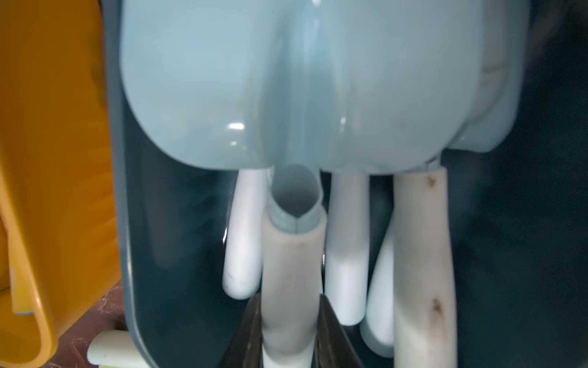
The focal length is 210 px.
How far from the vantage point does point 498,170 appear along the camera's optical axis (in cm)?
10.0

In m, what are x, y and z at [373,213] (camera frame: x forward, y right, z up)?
(0.121, 0.050, -0.016)

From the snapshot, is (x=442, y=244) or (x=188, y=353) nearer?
(x=442, y=244)

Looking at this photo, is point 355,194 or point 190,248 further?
point 190,248

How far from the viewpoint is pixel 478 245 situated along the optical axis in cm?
10.3

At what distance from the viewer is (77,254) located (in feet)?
0.38

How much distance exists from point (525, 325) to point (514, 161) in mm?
63

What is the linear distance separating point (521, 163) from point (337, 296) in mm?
107

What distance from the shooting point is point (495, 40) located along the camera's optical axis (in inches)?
2.86

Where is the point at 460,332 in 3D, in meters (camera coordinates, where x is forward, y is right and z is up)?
(0.100, 0.084, -0.067)

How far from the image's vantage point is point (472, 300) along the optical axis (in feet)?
0.32

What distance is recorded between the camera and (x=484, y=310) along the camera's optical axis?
9.3cm

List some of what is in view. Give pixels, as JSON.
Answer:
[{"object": "pale blue shovel", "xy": [286, 96]}]

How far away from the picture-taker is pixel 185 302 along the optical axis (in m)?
0.12

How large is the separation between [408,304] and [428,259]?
2.1 centimetres

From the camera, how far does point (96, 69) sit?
111 mm

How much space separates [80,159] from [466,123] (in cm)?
18.3

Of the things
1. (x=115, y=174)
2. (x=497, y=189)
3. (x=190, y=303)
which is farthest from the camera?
(x=190, y=303)
